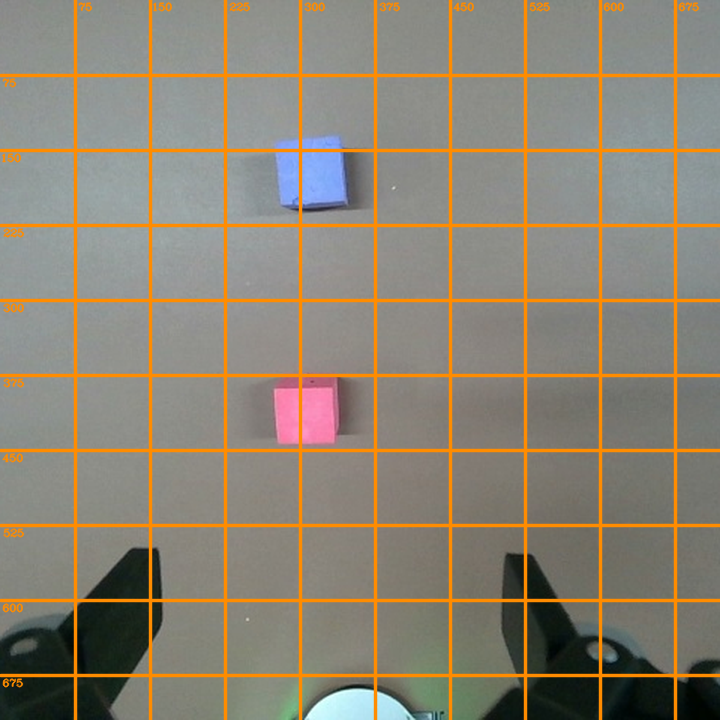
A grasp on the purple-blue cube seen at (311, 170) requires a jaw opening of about 2.5 inches.
